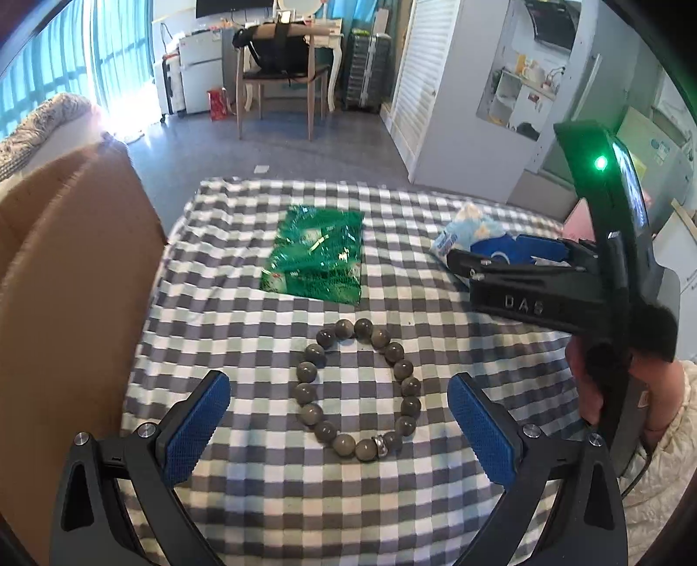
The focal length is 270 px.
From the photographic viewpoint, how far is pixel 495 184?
1.171 metres

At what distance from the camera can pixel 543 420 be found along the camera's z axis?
0.136 metres

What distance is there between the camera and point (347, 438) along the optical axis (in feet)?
0.421

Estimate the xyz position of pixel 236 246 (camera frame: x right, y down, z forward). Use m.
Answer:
(-0.079, -0.040, 0.196)

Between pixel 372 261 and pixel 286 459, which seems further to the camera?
pixel 372 261

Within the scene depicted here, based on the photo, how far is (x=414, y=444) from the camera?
0.131m

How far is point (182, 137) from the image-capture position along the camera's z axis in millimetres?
1448

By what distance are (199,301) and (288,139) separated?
159.0cm

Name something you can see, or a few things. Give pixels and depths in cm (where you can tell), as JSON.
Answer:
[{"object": "brown cardboard box", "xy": [65, 304]}, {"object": "shiny green snack packet", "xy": [317, 257], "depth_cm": 18.2}]

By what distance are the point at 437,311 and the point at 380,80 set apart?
2260 mm

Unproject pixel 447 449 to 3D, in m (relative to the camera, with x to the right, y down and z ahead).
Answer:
(0.063, 0.088, 0.128)

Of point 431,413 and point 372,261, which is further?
point 372,261

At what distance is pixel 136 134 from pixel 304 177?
1939 mm

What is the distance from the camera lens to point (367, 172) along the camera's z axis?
1.257 meters

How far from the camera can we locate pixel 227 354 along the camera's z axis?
14.9 cm

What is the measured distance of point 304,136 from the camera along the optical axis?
145.0 cm
